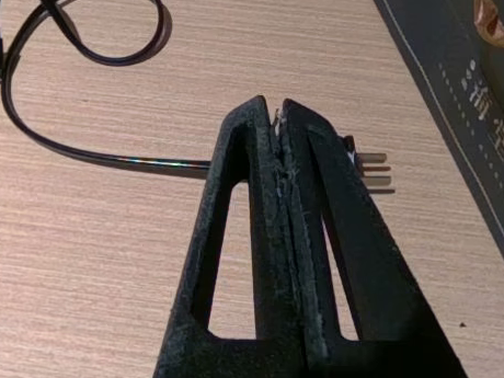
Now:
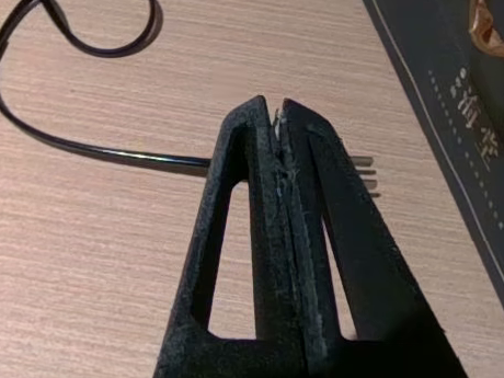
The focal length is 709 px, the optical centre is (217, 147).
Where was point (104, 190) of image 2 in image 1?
[120, 197]
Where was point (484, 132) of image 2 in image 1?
[497, 123]
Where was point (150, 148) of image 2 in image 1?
[164, 154]
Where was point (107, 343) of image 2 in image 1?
[127, 349]
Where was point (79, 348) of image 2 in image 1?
[100, 356]
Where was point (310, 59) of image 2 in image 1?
[320, 58]
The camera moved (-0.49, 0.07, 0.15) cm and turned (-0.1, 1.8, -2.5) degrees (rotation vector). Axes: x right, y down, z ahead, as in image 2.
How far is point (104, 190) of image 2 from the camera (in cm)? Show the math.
Same point in image 1: (120, 197)
Lens distortion: small
Without the rotation = (120, 197) rotated by (0.1, -1.8, 2.5) degrees = (95, 191)
Disparity in x = 95 - 104 = -9 px, too small to triangulate
Depth by eye ~ 33.6 cm
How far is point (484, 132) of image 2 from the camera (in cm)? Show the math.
Same point in image 1: (497, 123)
Lens distortion: small
Without the rotation = (497, 123) rotated by (0.1, -1.8, 2.5) degrees = (472, 134)
Disparity in x = 472 - 484 = -12 px
Pixels from centre = 472 - 217 = 255 px
Depth = (focal length * move right - pixels from centre * move ahead) / disparity = (709 * (-0.49) - 255 * 0.15) / (-12) = (-347.41 - 38.25) / (-12) = -385.66 / (-12) = 32.1 cm
